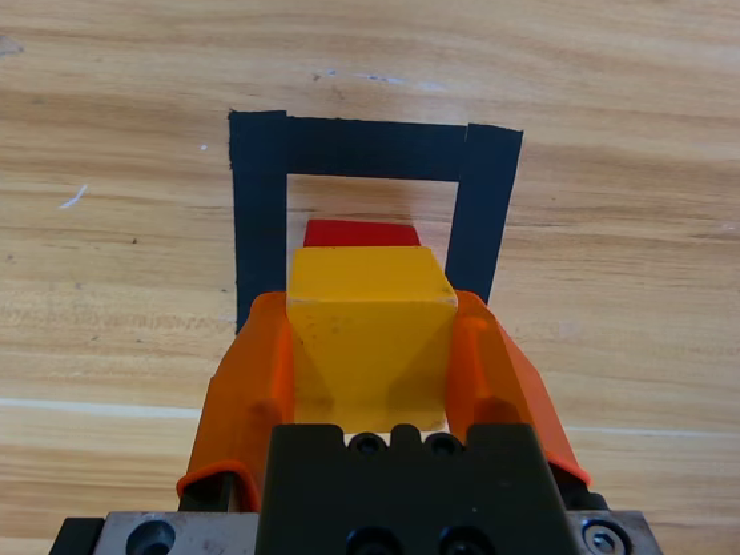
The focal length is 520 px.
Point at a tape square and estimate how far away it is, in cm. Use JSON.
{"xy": [258, 217], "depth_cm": 19.5}
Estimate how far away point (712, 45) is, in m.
0.170
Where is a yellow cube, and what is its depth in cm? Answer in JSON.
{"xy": [370, 310], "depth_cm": 12.5}
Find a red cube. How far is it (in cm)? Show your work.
Position in the image: (361, 233)
Edge pixels: (306, 232), (415, 232)
Apparent size = 415 - 306 = 109 px
Real size ~ 4.1 cm
Depth = focal length * real size / apparent size = 520 * 4.1 / 109 = 19.6 cm
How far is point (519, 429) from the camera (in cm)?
8.2
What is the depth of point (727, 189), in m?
0.191
